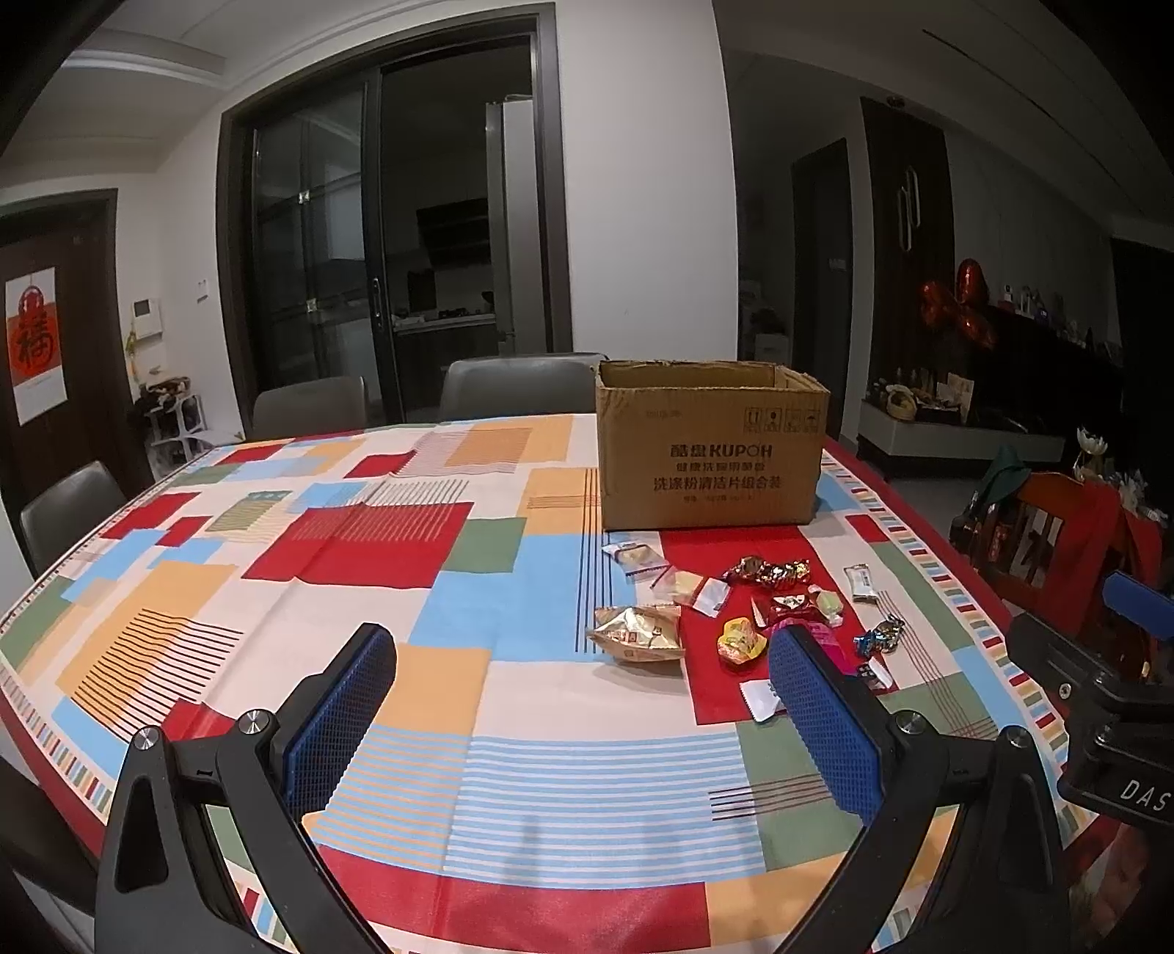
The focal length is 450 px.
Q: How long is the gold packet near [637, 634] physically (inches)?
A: About 2.4 inches.
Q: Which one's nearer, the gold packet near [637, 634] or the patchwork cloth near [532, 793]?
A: The patchwork cloth is closest.
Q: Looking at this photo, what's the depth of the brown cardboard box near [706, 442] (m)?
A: Somewhere near 0.417 metres.
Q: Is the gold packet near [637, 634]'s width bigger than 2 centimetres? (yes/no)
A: yes
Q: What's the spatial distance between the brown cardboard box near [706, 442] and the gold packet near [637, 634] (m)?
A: ~0.210 metres
